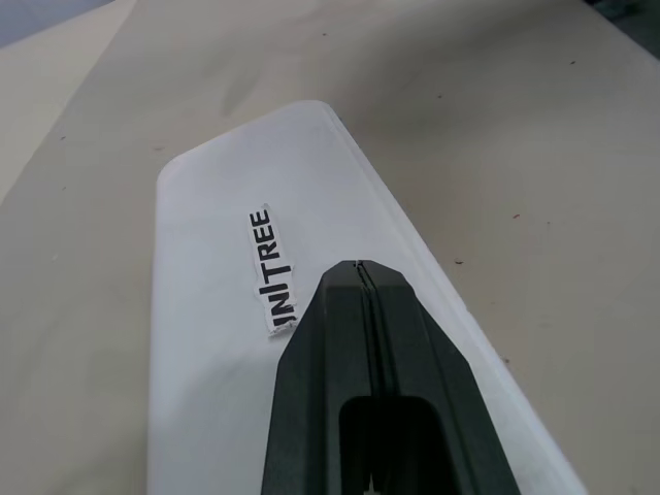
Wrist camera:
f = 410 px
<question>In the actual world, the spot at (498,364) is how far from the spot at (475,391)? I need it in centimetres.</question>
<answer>roughly 3.6 cm</answer>
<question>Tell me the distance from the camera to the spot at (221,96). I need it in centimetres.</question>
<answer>roughly 29.2 cm</answer>
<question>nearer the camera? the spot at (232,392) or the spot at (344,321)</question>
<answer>the spot at (344,321)</answer>
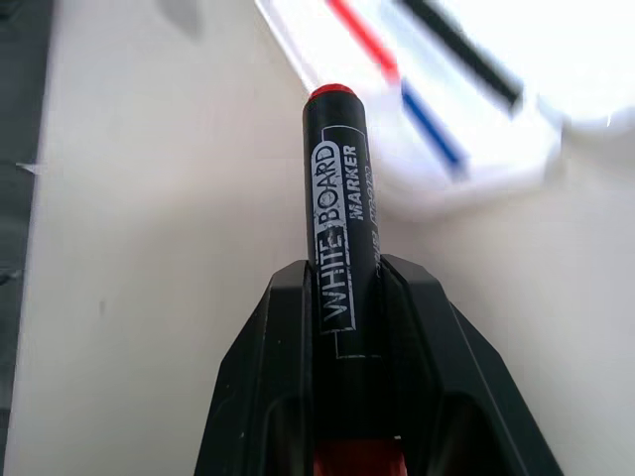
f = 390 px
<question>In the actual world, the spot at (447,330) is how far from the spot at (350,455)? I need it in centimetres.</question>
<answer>roughly 2.9 cm</answer>
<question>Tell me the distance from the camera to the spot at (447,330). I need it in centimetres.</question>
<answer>roughly 6.3 cm</answer>
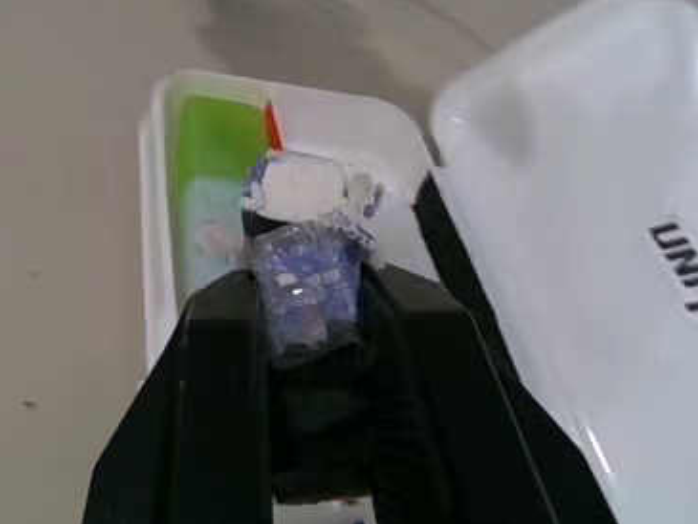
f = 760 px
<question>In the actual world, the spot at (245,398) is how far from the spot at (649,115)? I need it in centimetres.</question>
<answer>roughly 18.6 cm</answer>
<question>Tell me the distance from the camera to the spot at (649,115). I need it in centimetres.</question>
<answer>roughly 22.0 cm</answer>
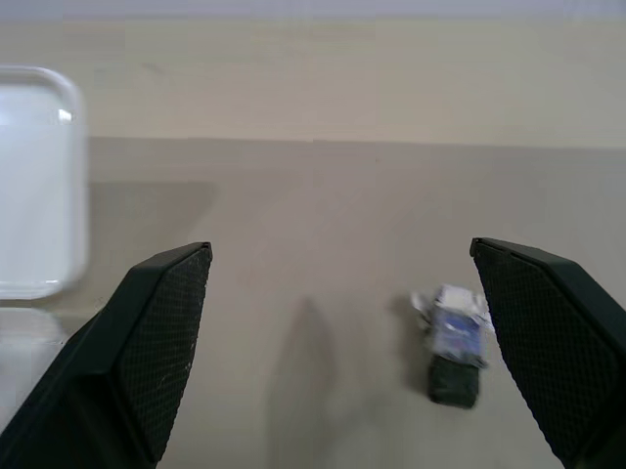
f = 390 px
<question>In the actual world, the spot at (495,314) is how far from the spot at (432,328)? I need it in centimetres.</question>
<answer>roughly 7.0 cm</answer>
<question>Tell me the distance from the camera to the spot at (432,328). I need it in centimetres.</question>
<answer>roughly 15.7 cm</answer>
